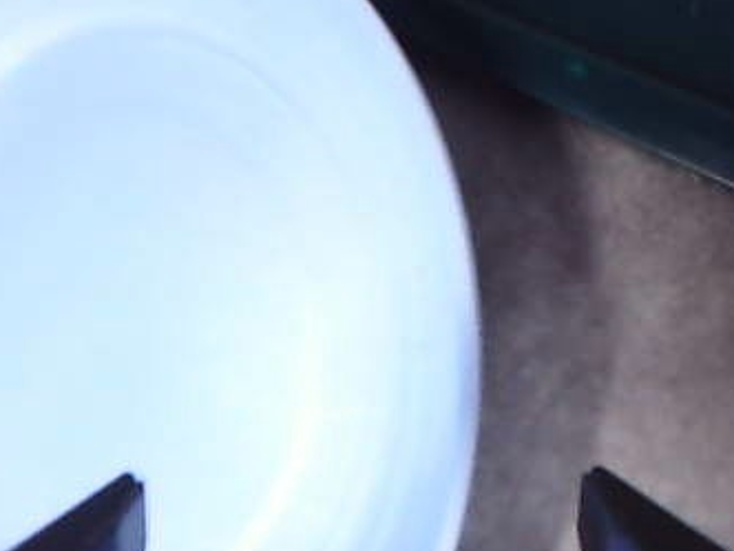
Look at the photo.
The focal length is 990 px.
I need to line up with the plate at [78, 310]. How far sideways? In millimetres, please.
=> 64 mm to the left
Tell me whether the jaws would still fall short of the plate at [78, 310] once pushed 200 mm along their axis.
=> No
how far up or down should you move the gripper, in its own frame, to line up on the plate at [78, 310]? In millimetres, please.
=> 20 mm down
